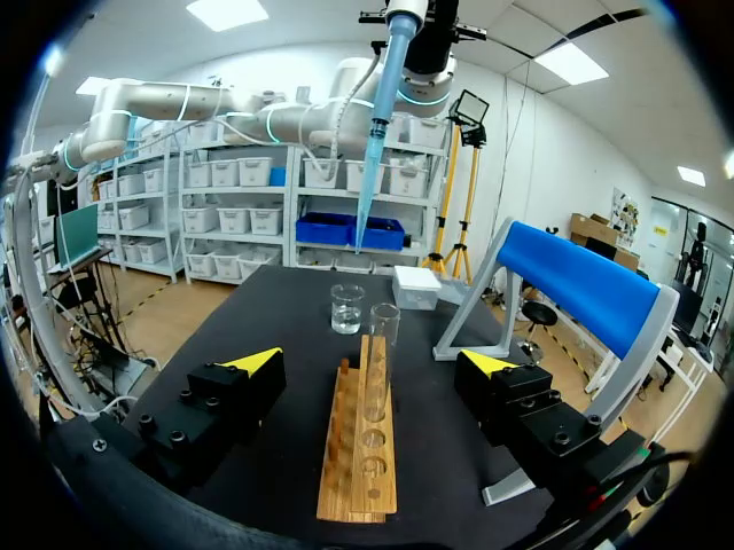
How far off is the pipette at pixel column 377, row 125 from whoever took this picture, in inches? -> Around 4.2 in.
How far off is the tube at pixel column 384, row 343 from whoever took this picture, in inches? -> Around 6.5 in.
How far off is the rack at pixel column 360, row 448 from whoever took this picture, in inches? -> Around 6.6 in.
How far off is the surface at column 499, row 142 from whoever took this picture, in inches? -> Around 82.2 in.
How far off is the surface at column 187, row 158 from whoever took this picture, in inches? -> Around 72.2 in.
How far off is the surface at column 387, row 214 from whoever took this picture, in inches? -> Around 93.2 in.
